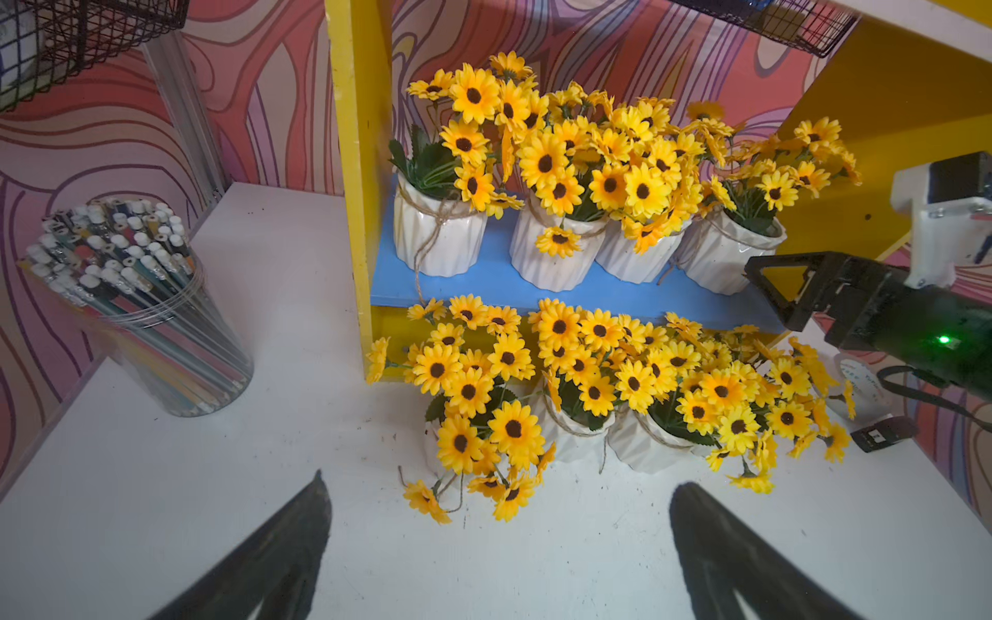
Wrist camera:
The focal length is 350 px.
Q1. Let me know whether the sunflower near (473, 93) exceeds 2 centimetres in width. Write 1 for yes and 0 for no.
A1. 1

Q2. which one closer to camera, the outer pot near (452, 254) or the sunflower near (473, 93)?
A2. The sunflower is the nearer one.

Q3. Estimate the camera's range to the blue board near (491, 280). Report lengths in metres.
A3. Its depth is about 0.36 metres.

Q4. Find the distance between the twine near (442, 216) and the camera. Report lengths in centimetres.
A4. Estimated at 30 centimetres.

